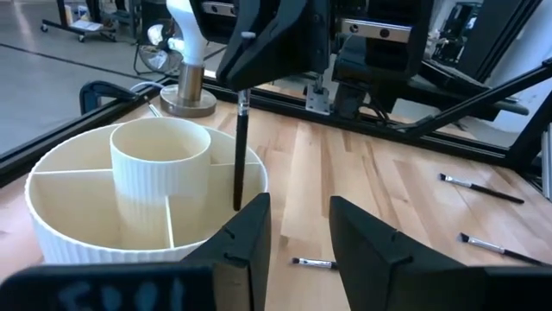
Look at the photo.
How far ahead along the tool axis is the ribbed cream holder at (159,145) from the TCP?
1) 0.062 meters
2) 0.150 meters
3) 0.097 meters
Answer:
3
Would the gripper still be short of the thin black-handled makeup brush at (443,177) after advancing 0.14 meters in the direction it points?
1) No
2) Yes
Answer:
2
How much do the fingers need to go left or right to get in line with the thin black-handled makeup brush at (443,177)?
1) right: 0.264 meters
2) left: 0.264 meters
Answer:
1
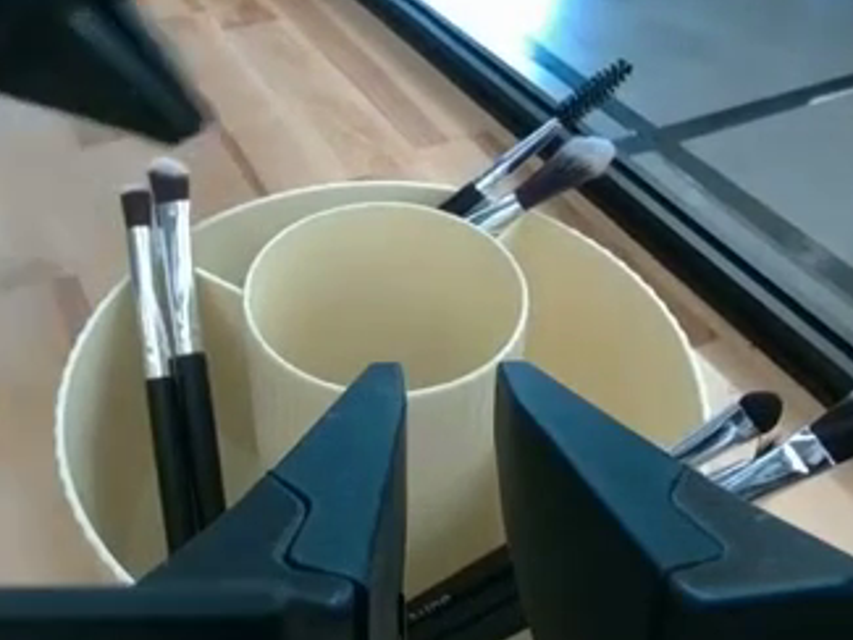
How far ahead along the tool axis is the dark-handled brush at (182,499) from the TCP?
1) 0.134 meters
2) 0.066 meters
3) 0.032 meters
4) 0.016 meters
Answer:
2
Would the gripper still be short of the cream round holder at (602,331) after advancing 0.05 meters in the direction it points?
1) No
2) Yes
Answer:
2
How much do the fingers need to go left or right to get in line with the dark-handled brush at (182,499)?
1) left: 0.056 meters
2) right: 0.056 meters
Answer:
1
